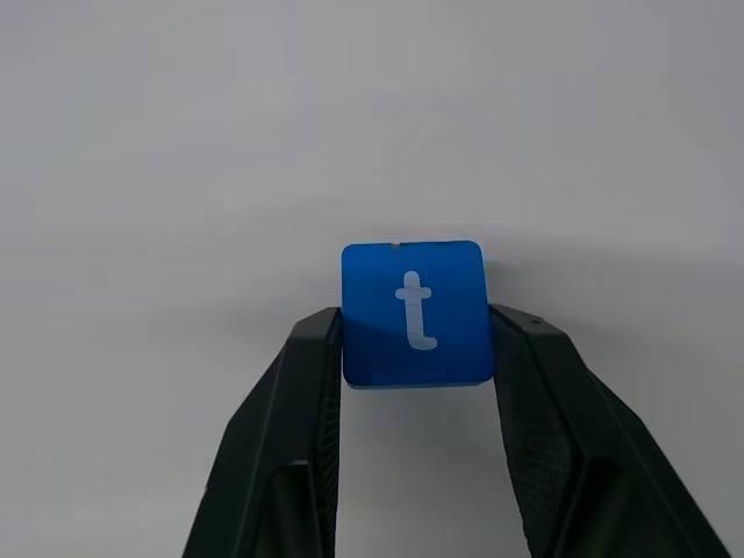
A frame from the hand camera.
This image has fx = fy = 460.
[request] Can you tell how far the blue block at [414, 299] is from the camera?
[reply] 3.8 in.
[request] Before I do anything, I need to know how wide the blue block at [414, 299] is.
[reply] 1.2 in.
